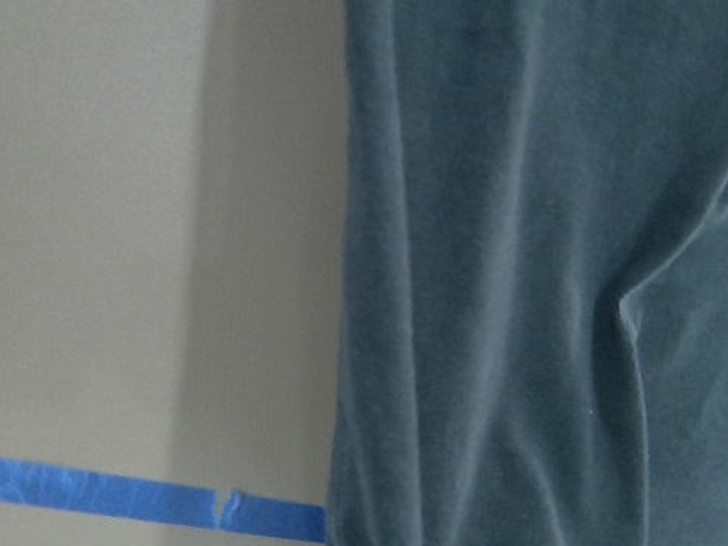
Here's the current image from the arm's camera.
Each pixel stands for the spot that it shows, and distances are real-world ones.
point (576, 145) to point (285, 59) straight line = 3.3 inches.
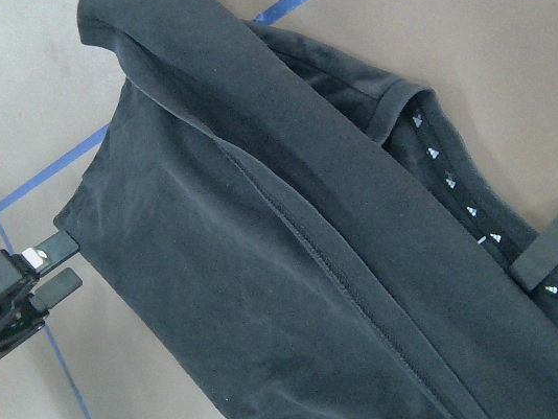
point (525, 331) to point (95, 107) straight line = 14.7 inches.
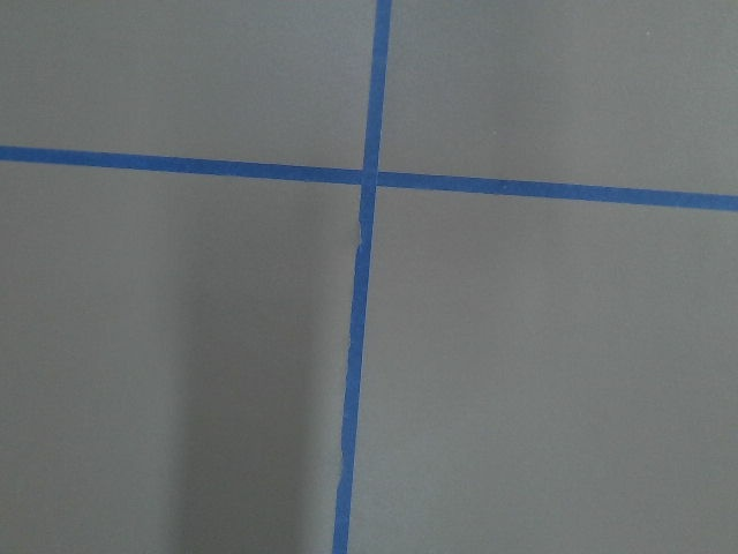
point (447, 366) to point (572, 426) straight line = 3.5 inches.
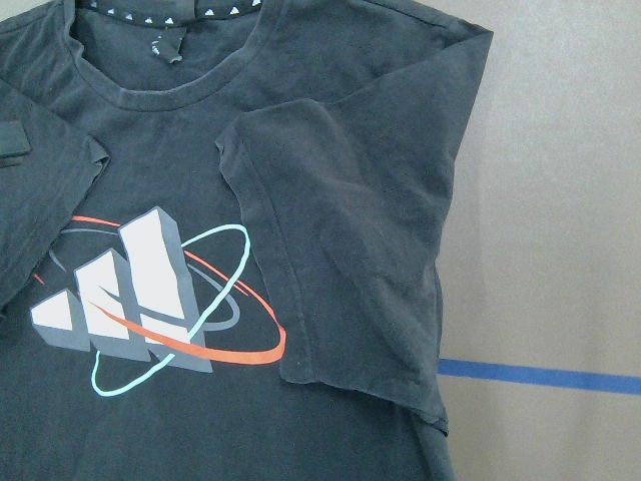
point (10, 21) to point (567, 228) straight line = 19.6 inches.
